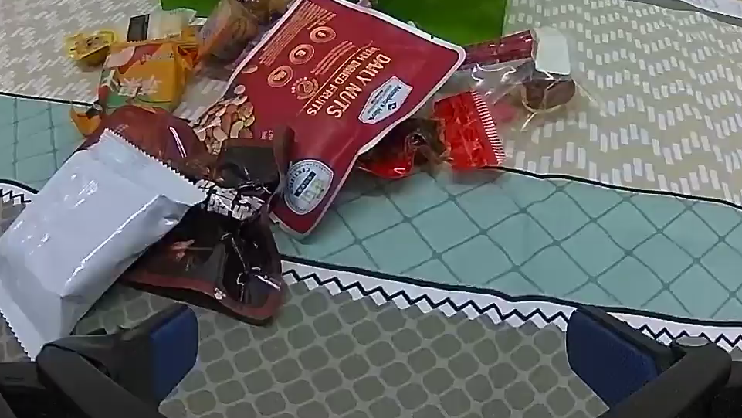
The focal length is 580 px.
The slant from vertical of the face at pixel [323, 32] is 78 degrees.
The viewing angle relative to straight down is 45 degrees.
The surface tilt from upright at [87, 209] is 81 degrees.
